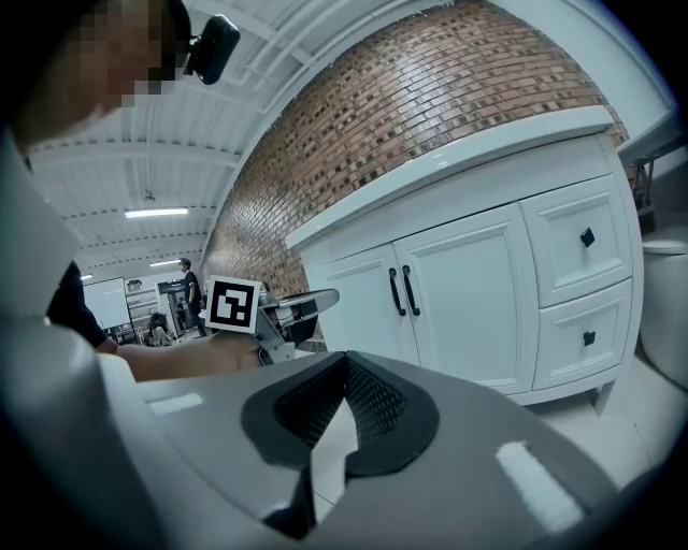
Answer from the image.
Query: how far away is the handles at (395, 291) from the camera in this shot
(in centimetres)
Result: 38.7 centimetres
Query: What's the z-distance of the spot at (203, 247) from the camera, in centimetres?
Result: 369.0 centimetres
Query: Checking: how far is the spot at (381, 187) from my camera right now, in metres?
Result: 0.337 metres
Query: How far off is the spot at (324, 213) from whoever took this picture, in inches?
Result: 17.4 inches
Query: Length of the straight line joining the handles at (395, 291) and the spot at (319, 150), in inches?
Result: 46.0 inches
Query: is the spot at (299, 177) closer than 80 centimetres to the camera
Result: No
